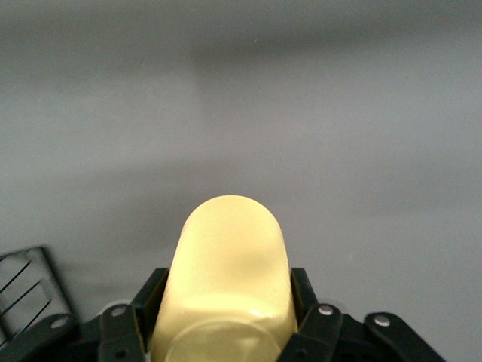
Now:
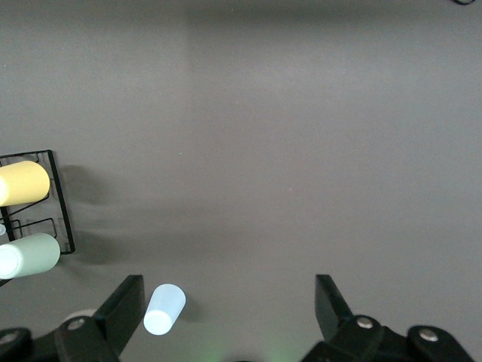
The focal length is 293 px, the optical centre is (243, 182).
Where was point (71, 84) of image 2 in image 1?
[53, 167]
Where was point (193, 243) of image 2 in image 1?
hidden
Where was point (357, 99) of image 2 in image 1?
[433, 139]
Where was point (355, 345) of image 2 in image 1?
on the gripper
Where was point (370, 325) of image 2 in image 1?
on the gripper
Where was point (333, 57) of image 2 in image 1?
[398, 89]
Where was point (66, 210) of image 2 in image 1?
[74, 313]
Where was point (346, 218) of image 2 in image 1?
[423, 283]
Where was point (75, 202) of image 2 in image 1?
[83, 304]
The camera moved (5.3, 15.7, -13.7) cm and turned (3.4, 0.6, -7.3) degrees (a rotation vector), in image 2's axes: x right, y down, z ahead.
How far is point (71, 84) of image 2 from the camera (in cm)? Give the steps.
Match in image 1: (53, 167)
Lens distortion: small
Without the rotation = (53, 167) rotated by (-3.4, -0.6, 7.3) degrees = (52, 160)
Disparity in y = 160 - 84 = 76 px
Pixels from centre = 160 - 182 = -22 px
Depth = (focal length * move down - pixels from centre * move ahead) / disparity = (293 * 15.7 - (-22) * (-13.7)) / 76 = (4600.1 - 301.4) / 76 = 4298.7 / 76 = 56.6 cm
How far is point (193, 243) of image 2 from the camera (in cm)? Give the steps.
Match in image 1: hidden, so can't triangulate
Depth: about 62.7 cm
